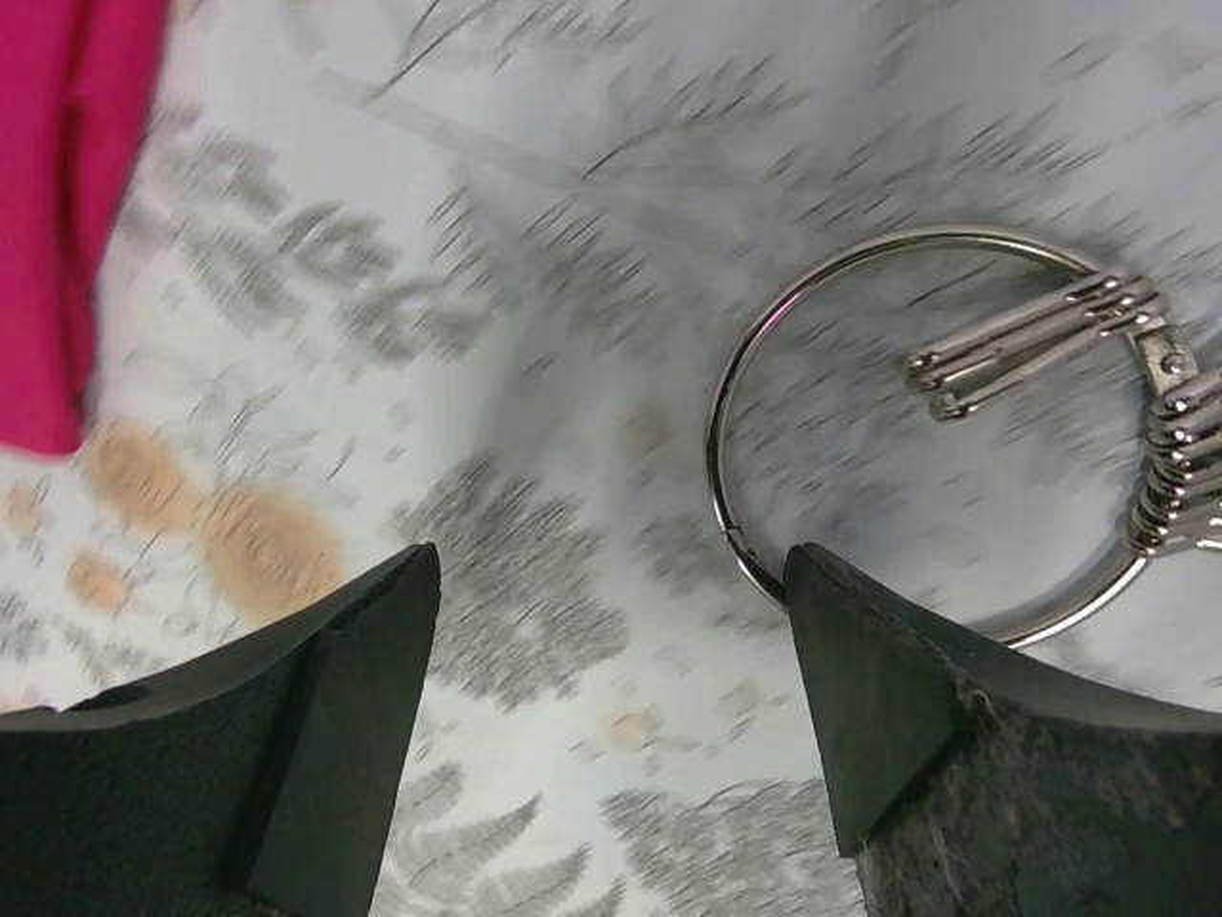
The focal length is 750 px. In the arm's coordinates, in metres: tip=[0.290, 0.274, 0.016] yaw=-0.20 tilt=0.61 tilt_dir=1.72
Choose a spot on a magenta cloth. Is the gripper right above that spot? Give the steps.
Magenta cloth: at (79, 58)
Where the gripper would land: (626, 540)
Error right in the picture ~ -0.104 m
Error up in the picture ~ 0.095 m
Picture right, in the arm's axes = (cos(yaw), sin(yaw)) = (cos(-0.20), sin(-0.20)) = (0.980, -0.199)
Picture up, in the arm's axes = (-sin(yaw), cos(yaw)) = (0.199, 0.980)
Move = error right * picture right + error up * picture up = -0.104 * (0.980, -0.199) + 0.095 * (0.199, 0.980) = (-0.083, 0.114) m
Target = tip + move = (0.290, 0.274) + (-0.083, 0.114) = (0.207, 0.388) m
Length of the move = sqrt((-0.083)**2 + 0.114**2) = 0.141 m
Lined up (within 0.02 m)? 0.141 >= 0.02, so no
